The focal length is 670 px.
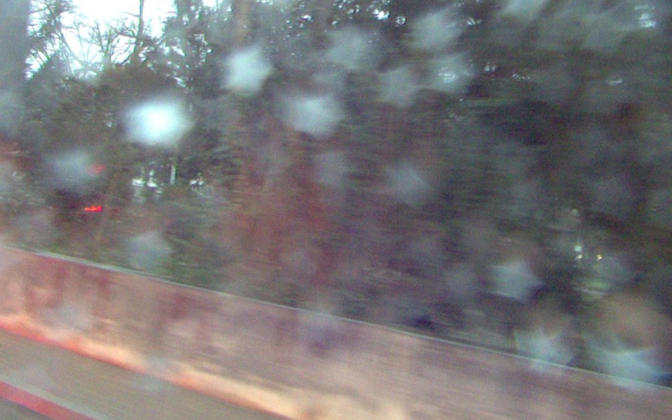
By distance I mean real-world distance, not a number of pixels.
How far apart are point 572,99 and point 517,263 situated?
1.57 metres

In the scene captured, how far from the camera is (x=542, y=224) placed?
6654 millimetres

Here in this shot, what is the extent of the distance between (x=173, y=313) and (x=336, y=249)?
70.0 inches

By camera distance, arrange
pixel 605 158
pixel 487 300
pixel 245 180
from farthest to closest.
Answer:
pixel 245 180
pixel 487 300
pixel 605 158

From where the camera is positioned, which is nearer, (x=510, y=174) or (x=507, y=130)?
(x=510, y=174)

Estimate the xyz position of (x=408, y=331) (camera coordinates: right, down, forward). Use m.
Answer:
(0.69, 1.10, 6.26)

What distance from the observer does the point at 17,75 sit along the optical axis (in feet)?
27.9

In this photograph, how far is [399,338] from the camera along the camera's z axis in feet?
20.3

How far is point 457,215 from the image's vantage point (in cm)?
619

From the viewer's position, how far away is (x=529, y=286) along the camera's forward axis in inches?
247

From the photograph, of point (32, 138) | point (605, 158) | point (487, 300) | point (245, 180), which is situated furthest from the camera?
point (32, 138)

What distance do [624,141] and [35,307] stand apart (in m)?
5.60

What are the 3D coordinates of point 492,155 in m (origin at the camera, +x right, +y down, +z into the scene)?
(1.56, -0.52, 6.70)

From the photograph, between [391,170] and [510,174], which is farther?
[391,170]

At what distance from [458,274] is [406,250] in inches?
24.0

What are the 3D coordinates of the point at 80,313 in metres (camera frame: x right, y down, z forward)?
(-2.29, 0.90, 5.91)

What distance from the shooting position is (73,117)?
47.9 feet

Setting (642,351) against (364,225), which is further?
(364,225)

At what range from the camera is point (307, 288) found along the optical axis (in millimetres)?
6783

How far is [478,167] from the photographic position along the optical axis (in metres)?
6.74

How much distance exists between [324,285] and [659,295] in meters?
2.98

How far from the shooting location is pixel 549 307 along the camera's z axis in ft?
19.8

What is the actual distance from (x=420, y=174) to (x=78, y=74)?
11269mm
